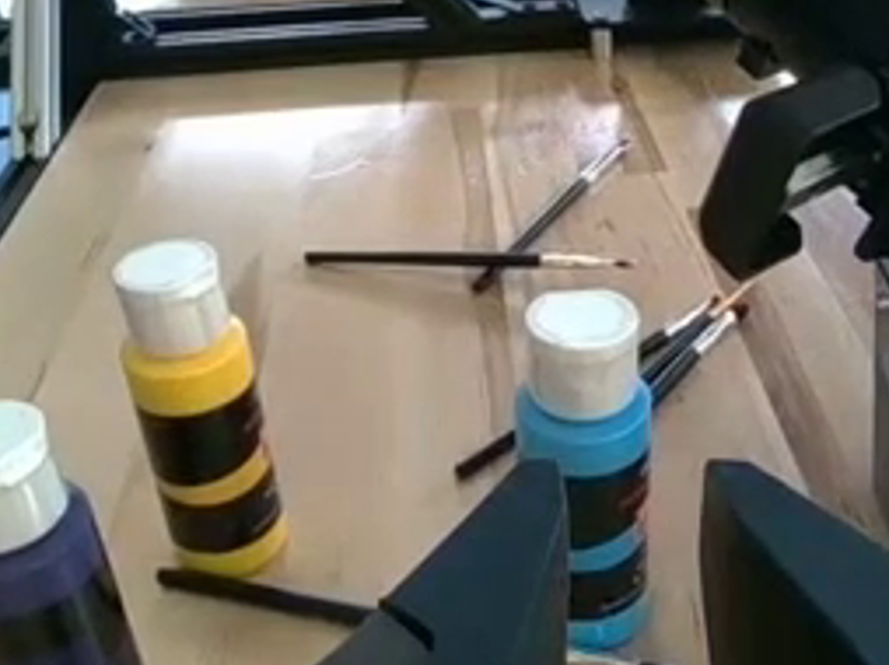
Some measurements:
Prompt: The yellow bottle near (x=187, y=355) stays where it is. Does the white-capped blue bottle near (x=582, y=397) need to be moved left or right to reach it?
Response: left

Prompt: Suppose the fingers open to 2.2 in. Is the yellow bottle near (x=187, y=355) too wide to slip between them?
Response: no

